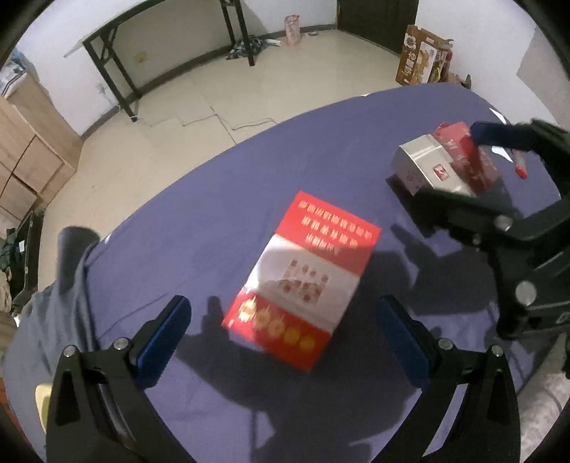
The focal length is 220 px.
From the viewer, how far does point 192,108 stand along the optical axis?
93.5cm

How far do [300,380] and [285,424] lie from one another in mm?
39

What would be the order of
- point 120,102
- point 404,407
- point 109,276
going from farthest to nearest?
point 120,102 > point 109,276 > point 404,407

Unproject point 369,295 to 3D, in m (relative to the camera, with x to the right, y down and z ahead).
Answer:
(0.058, 0.040, 0.136)

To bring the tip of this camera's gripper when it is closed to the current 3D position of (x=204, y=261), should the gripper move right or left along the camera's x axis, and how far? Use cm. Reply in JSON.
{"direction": "left", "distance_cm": 5.8}

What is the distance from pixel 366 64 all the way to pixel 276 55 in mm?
594

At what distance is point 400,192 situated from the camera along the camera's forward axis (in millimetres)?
157

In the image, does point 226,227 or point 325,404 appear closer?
point 325,404

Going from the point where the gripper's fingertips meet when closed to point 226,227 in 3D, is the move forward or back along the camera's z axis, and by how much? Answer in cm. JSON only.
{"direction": "forward", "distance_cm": 3.0}

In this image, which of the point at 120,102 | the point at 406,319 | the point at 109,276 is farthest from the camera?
the point at 120,102

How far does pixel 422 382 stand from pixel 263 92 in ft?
3.87

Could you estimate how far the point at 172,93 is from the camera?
1.03 metres

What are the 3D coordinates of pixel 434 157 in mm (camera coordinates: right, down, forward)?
(106, -56, 120)

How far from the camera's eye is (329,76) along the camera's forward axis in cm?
95.7

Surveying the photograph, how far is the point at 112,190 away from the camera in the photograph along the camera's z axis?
2.613ft

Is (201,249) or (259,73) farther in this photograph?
(259,73)

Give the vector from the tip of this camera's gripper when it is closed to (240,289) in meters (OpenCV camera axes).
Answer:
(-0.030, 0.001, 0.014)

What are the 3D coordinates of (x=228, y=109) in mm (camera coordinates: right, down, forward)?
(-266, -607, 893)

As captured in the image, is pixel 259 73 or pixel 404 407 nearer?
pixel 404 407

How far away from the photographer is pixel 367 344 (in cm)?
12.7

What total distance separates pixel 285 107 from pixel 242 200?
0.90m

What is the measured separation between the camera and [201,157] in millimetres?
794

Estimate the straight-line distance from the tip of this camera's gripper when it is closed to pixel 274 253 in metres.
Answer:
0.03

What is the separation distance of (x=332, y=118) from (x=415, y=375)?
0.22m

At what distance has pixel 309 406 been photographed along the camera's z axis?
0.12 metres

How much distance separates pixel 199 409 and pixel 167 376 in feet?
0.12

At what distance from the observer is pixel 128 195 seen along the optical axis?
0.77 metres
